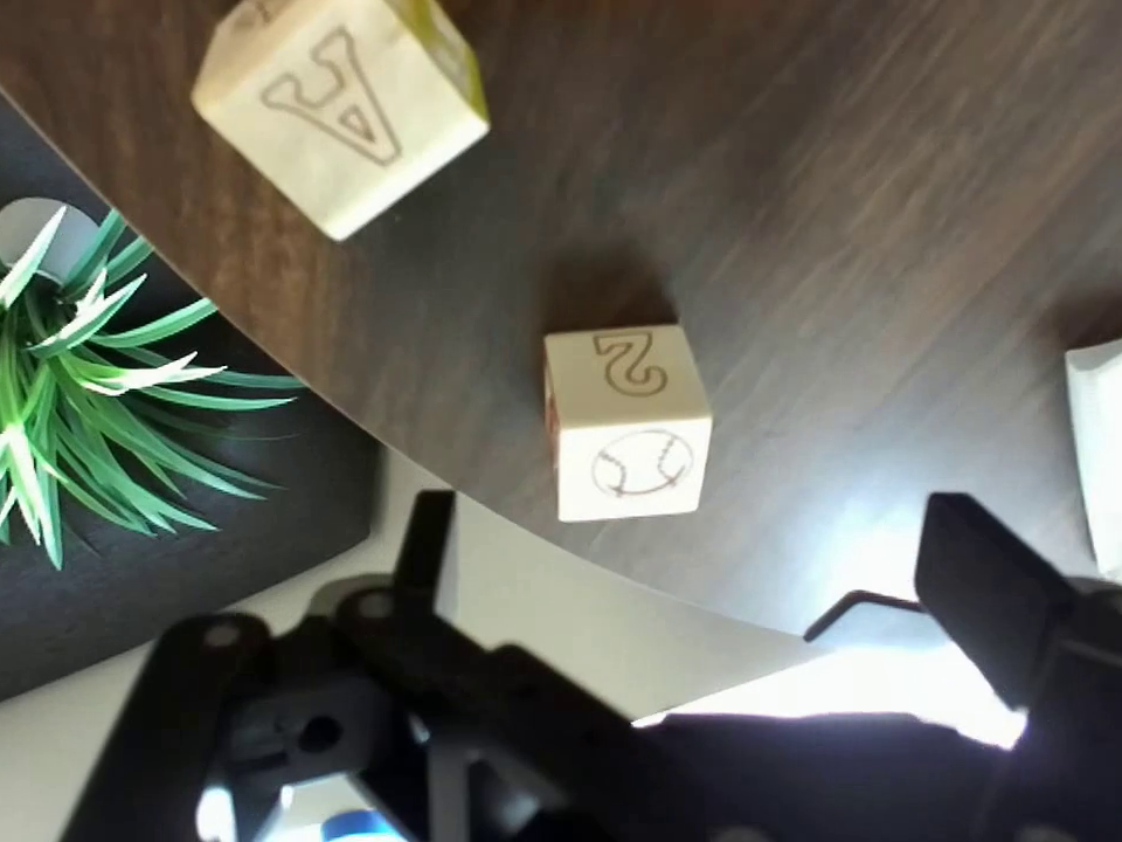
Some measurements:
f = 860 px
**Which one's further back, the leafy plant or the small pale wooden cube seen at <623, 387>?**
the leafy plant

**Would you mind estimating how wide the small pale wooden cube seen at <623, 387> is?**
3.2 centimetres

